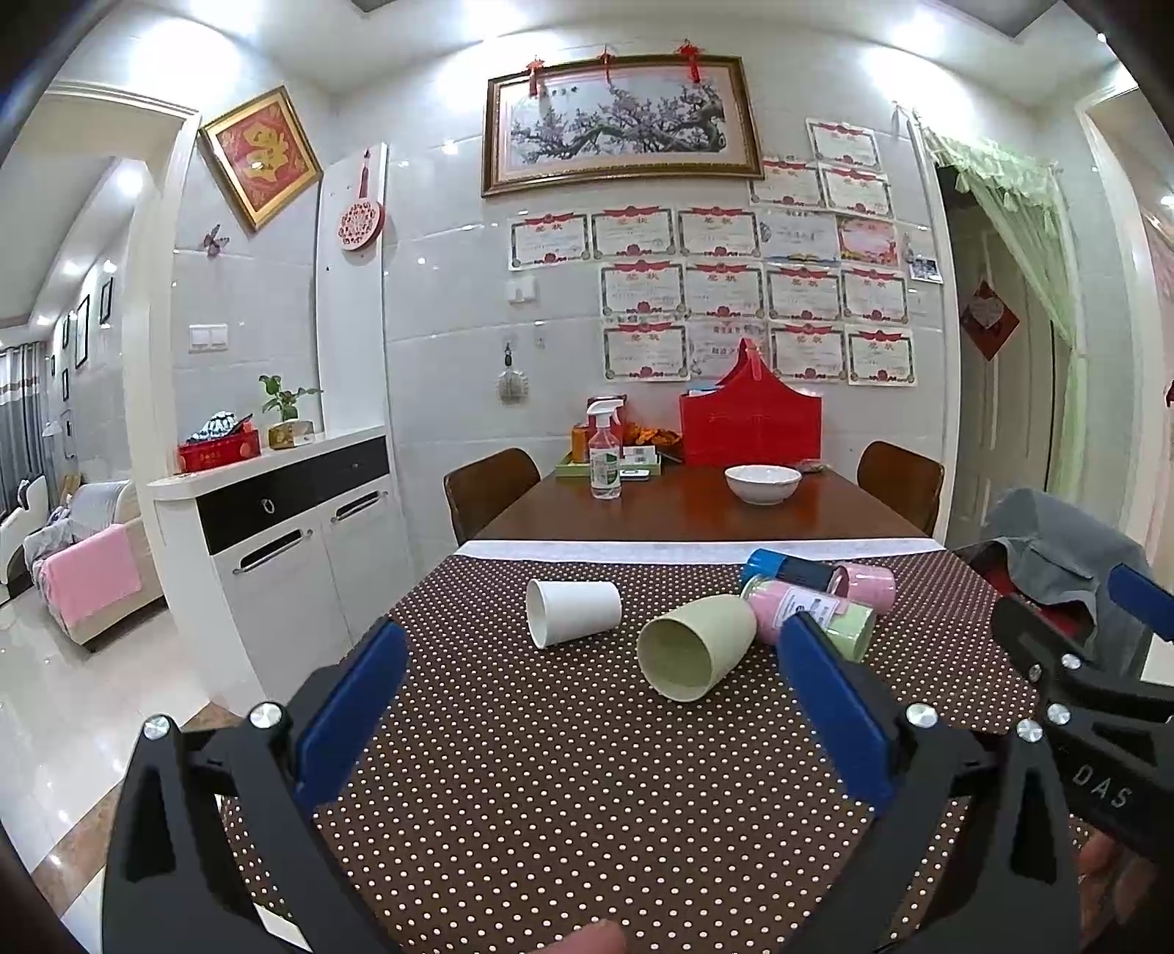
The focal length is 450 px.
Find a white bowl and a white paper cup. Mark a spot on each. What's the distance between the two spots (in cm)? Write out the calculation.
White bowl: pixel (763, 485), depth ~ 85.3 cm
White paper cup: pixel (572, 613), depth ~ 44.2 cm
Difference across the image ~ 38.5 cm
Depth difference = 85.3 - 44.2 = 41.1 cm
Distance = sqrt(difference across the image**2 + depth difference**2) = sqrt(38.5**2 + 41.1**2) = 56.3 cm
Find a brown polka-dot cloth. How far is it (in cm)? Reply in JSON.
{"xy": [587, 770], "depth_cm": 29.1}
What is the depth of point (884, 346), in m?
1.246
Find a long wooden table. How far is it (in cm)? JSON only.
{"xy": [704, 518], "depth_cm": 83.1}
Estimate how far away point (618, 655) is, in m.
0.436
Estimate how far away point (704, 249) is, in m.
1.276
